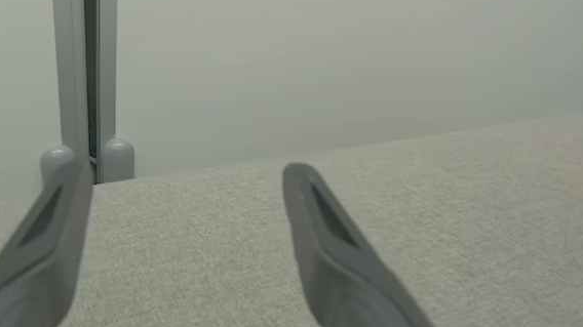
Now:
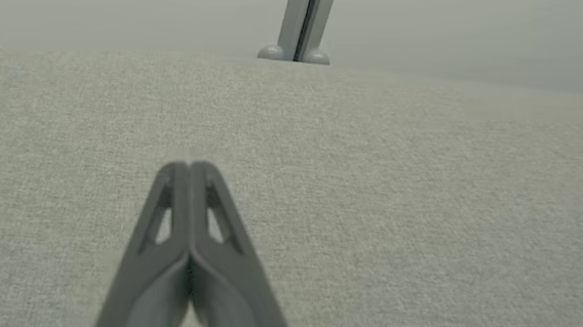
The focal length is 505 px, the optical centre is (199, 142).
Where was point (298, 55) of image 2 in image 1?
[94, 149]
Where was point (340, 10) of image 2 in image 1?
[128, 84]
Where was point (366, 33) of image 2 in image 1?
[168, 103]
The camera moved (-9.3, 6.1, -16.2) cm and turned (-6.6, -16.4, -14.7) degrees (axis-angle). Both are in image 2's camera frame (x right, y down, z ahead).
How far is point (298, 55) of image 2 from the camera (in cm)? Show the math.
In image 1: (94, 149)
Lens distortion: small
Corrected for the turn = (94, 149) rotated by (6.6, 16.4, 14.7) degrees = (248, 83)
Disparity in x = 248 − 298 = -50 px
Pixels from centre = 248 − 199 = 49 px
Depth = (focal length × move right − pixels from centre × move ahead) / disparity = (505 × (-9.3) − 49 × (-16.2)) / (-50) = (-4696.5 − (-793.8)) / (-50) = -3902.7 / (-50) = 78.1 cm
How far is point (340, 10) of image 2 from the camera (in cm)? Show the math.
In image 1: (128, 84)
Lens distortion: small
Corrected for the turn = (128, 84) rotated by (6.6, 16.4, 14.7) degrees = (297, 26)
Disparity in x = 297 − 340 = -43 px
Pixels from centre = 297 − 199 = 98 px
Depth = (focal length × move right − pixels from centre × move ahead) / disparity = (505 × (-9.3) − 98 × (-16.2)) / (-43) = (-4696.5 − (-1587.6)) / (-43) = -3108.9 / (-43) = 72.3 cm
